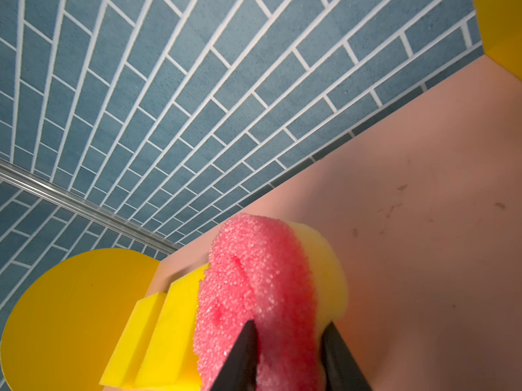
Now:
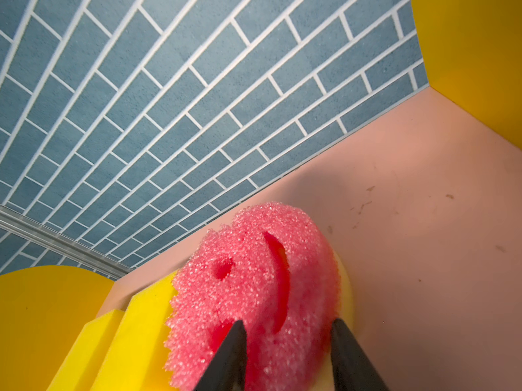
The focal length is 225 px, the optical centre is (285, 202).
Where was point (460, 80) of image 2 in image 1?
out of view
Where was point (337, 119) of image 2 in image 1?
[371, 90]
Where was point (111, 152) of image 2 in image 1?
[147, 140]
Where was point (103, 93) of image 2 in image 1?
[134, 84]
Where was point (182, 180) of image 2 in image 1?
[213, 163]
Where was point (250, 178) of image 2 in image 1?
[277, 159]
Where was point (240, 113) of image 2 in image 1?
[264, 92]
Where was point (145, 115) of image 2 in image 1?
[173, 102]
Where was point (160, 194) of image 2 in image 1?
[194, 178]
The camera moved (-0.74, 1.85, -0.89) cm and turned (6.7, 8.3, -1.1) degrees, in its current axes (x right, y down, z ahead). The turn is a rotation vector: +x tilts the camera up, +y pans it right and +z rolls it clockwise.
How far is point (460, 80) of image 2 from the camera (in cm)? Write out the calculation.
Match in image 1: out of view, so can't triangulate
Depth ≈ 13.8 cm
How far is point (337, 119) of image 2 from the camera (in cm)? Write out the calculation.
Match in image 1: (371, 90)
Lens distortion: small, but non-square pixels can throw off triangulation
Depth ≈ 40.9 cm
